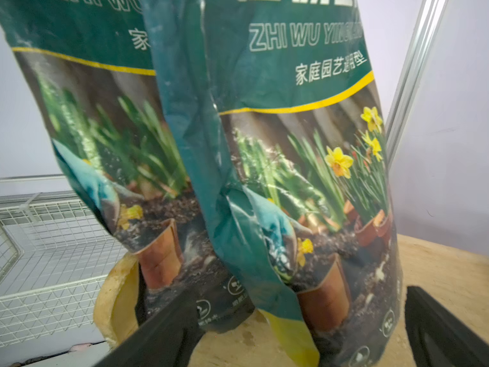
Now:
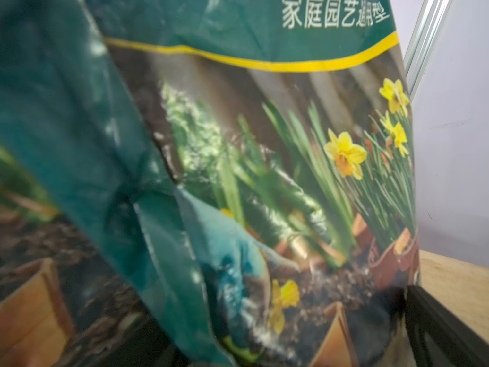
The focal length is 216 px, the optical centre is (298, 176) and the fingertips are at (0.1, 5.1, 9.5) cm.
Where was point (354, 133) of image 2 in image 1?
[344, 147]
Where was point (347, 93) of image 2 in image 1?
[338, 120]
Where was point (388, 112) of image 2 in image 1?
[367, 130]
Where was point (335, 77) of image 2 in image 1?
[329, 110]
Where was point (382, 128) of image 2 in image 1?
[364, 142]
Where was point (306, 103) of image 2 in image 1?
[312, 130]
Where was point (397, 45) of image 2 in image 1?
[373, 81]
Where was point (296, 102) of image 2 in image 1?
[306, 131]
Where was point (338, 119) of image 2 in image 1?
[333, 139]
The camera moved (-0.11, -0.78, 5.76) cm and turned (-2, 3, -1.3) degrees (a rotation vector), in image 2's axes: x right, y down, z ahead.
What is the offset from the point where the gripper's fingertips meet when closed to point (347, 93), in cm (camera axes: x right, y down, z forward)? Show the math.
In image 1: (338, 120)
Lens distortion: small
Without the rotation = (338, 120) rotated by (2, -3, 1.3) degrees = (328, 113)
Shift in y = 113 − 93 = 20 px
Pixels from centre = 113 − 176 = -63 px
Depth = (focal length × move down − pixels from centre × move ahead) ÷ shift = (216 × (-0.78) − (-63) × 5.76) ÷ 20 = (-168.48 − (-362.88)) ÷ 20 = 194.4 ÷ 20 = 9.7 cm
Right of the camera ≈ 2.2 cm
Down from the camera ≈ -3.5 cm
From the fingertips = (right, down, depth) − fingertips = (2.2, -3.5, 9.7) − (0.1, 5.1, 9.5) = (2.1, -8.6, 0.2) cm
Is that point where the fingertips would close? no
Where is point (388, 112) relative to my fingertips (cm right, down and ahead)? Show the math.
In image 1: (367, 130)
Lens distortion: small
Without the rotation = (367, 130) rotated by (2, -3, 1.3) degrees = (356, 124)
Shift in x = 356 − 388 = -32 px
Pixels from centre = 356 − 298 = 58 px
Depth = (focal length × move right − pixels from centre × move ahead) ÷ shift = (216 × (-0.11) − 58 × 5.76) ÷ (-32) = (-23.76 − 334.08) ÷ (-32) = -357.84 ÷ (-32) = 11.2 cm
Right of the camera ≈ 4.6 cm
Down from the camera ≈ -3.1 cm
From the fingertips = (right, down, depth) − fingertips = (4.6, -3.1, 11.2) − (0.1, 5.1, 9.5) = (4.5, -8.2, 1.7) cm
Is that point where the fingertips would close? no
